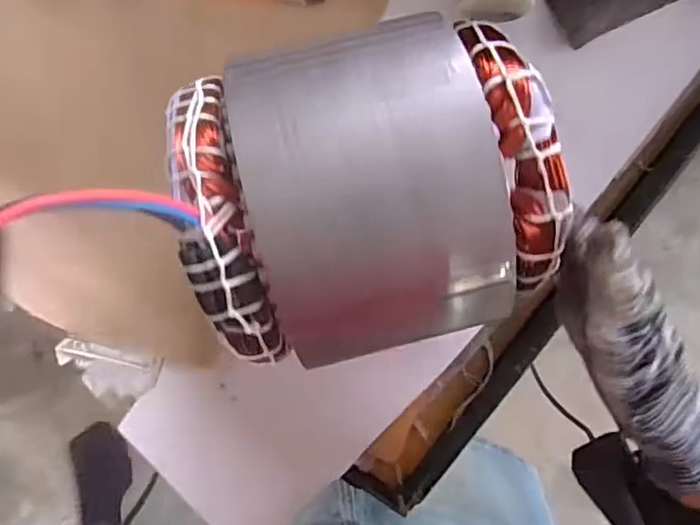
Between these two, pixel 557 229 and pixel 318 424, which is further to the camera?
pixel 318 424

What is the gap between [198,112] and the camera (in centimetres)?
26.1

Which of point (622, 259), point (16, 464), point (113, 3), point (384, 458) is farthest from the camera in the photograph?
point (384, 458)

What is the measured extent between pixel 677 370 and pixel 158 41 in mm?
340

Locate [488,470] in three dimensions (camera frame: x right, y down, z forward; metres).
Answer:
(0.136, 0.201, 0.602)

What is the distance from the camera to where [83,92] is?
382 millimetres

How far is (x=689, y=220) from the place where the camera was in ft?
4.045

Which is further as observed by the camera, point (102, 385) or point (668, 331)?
point (102, 385)

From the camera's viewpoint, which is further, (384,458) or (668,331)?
(384,458)

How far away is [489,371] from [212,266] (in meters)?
0.233

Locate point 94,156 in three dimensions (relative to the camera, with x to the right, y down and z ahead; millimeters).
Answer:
(-157, -66, 389)

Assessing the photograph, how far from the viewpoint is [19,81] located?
375 millimetres

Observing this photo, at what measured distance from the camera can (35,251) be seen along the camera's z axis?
0.362m

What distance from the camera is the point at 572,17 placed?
37.2 centimetres

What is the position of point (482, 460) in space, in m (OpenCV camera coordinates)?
(0.132, 0.195, 0.613)

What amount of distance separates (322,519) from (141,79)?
0.329 meters

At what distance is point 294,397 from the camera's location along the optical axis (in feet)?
1.408

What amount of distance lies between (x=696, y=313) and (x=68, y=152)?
1.306m

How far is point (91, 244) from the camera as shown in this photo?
37.3cm

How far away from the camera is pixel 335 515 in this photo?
0.464 meters

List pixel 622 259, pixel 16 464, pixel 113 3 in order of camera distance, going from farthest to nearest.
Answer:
pixel 113 3
pixel 622 259
pixel 16 464

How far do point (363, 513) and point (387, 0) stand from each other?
366 millimetres

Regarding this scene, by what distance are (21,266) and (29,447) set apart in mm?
161
